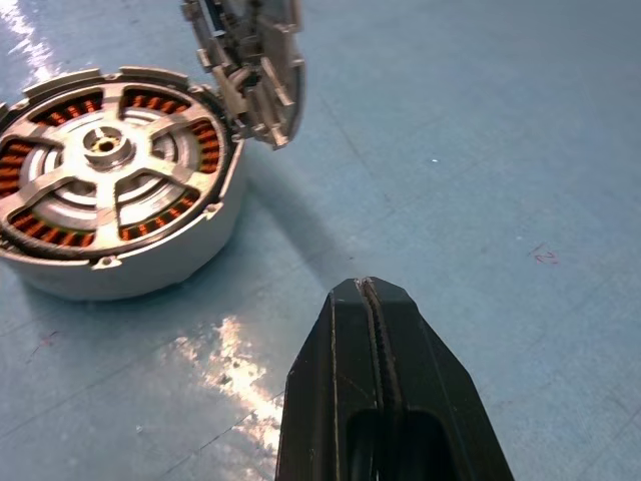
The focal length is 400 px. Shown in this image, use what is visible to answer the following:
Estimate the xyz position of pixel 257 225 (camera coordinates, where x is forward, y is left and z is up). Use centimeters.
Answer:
(16.4, 2.5, 0.7)

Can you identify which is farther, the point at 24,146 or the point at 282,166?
the point at 282,166

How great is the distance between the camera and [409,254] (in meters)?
0.162

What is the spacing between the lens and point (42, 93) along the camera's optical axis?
15.1 centimetres

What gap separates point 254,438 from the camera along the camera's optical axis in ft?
0.410

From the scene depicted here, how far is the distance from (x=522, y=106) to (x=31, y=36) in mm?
281

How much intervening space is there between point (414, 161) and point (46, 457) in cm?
18.1

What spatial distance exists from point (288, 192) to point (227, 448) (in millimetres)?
102

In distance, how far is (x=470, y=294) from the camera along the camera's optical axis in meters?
0.158

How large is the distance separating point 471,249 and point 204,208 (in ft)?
0.360

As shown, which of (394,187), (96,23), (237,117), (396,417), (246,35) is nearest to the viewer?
(396,417)

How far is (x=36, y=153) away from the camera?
0.465 feet

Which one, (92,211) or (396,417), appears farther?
(92,211)

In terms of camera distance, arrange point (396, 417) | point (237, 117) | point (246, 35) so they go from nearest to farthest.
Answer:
point (396, 417), point (246, 35), point (237, 117)

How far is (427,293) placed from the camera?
6.13 inches

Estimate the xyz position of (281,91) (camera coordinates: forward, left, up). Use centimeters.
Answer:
(10.9, 1.0, 4.2)

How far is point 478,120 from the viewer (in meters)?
0.210

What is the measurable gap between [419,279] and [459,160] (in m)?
0.070

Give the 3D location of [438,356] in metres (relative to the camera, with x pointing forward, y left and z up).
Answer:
(0.070, -0.021, -0.020)

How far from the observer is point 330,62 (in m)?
0.228

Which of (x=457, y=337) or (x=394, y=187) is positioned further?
(x=394, y=187)

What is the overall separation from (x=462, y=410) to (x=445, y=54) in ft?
0.773

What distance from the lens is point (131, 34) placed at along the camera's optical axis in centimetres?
23.2
